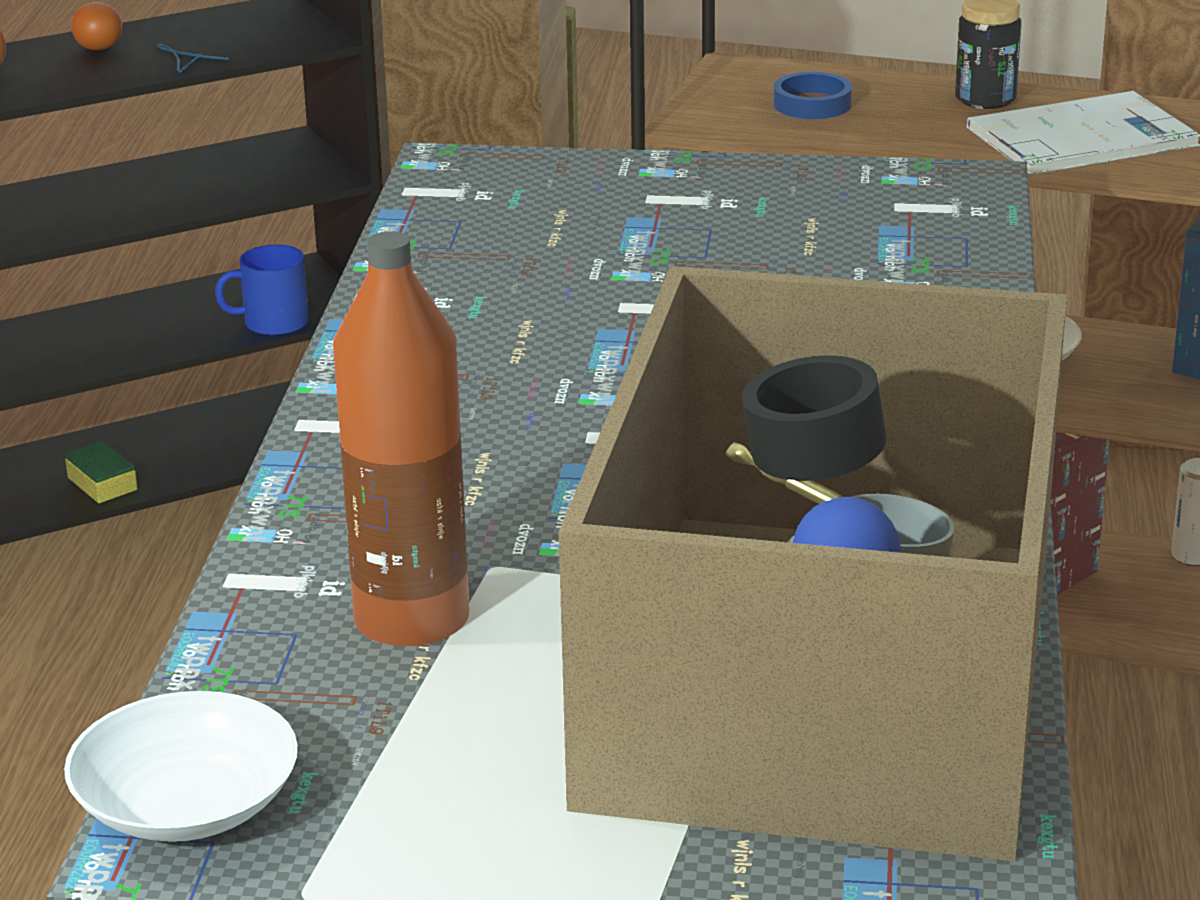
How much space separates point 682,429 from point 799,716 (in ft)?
1.343

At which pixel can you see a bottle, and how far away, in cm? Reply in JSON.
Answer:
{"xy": [401, 455], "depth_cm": 183.6}

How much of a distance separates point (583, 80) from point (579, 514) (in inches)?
129.72

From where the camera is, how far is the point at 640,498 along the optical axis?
6.070 ft

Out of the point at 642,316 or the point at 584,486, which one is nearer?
the point at 584,486

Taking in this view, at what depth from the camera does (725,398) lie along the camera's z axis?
6.568 ft

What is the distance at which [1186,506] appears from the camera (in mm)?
3263

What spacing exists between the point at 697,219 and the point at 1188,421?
2.476 feet

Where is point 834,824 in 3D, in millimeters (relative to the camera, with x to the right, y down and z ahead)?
(155, 247, 1696)

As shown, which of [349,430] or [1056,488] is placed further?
[1056,488]

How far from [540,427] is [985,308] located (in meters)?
0.453

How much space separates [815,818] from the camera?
1697 mm

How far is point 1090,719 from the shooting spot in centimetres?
302.7

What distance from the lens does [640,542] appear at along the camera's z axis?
1.620 m

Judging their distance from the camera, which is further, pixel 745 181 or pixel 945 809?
pixel 745 181

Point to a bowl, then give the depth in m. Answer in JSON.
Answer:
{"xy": [181, 764], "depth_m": 1.783}

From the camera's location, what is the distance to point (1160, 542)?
335.4 centimetres

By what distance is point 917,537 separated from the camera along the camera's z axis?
1866 millimetres

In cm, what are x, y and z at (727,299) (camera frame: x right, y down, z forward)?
(9.7, -11.5, 196.0)
